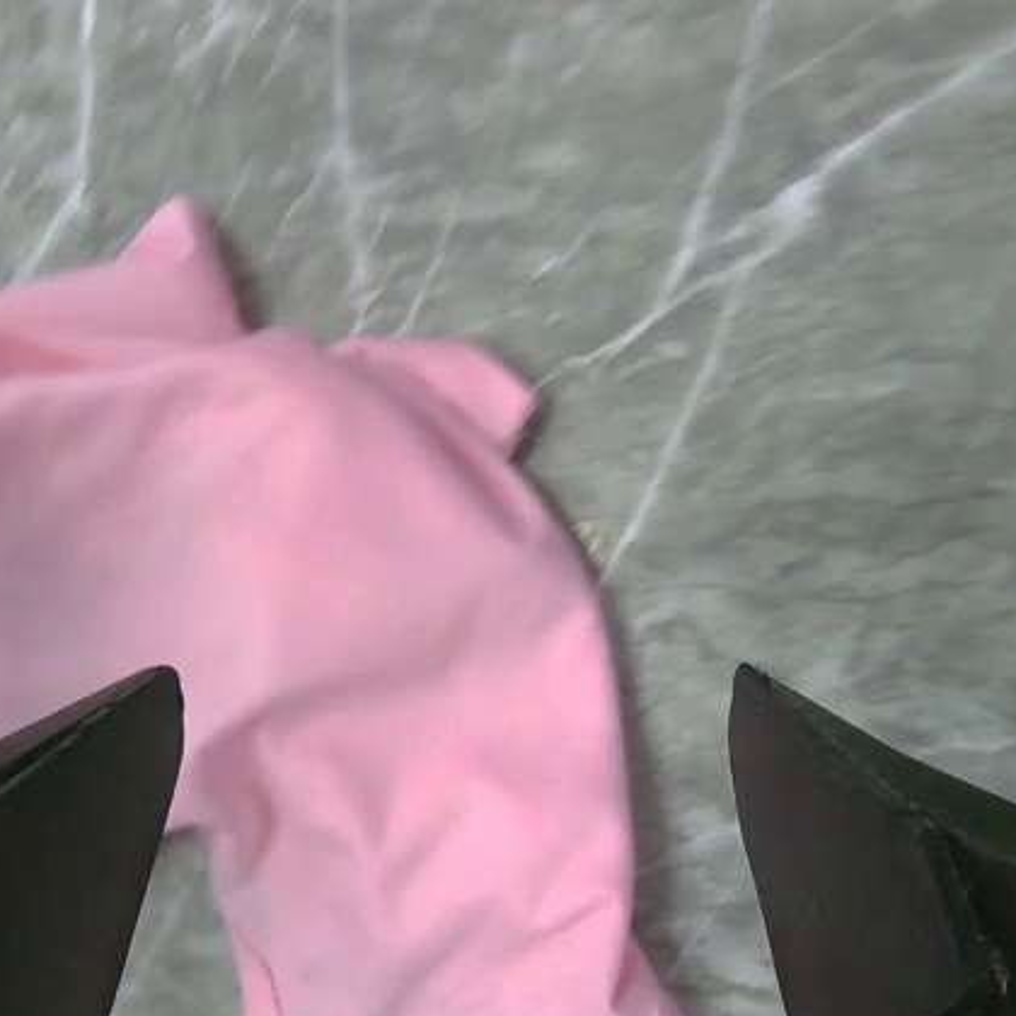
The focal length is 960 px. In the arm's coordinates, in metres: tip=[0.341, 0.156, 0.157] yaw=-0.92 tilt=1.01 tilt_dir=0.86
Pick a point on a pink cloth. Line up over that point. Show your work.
Pink cloth: at (90, 482)
Spot straight below the gripper: (617, 684)
Gap right in the picture ~ -0.147 m
Gap up in the picture ~ 0.059 m
Picture right, in the arm's axes = (cos(yaw), sin(yaw)) = (cos(-0.92), sin(-0.92)) = (0.606, -0.796)
Picture up, in the arm's axes = (-sin(yaw), cos(yaw)) = (0.796, 0.606)
Move = gap right * picture right + gap up * picture up = -0.147 * (0.606, -0.796) + 0.059 * (0.796, 0.606) = (-0.042, 0.153) m
Target = tip + move = (0.341, 0.156) + (-0.042, 0.153) = (0.299, 0.309) m
Length of the move = sqrt((-0.042)**2 + 0.153**2) = 0.159 m
Lined up to begin with (within 0.02 m)? 0.159 >= 0.02, so no
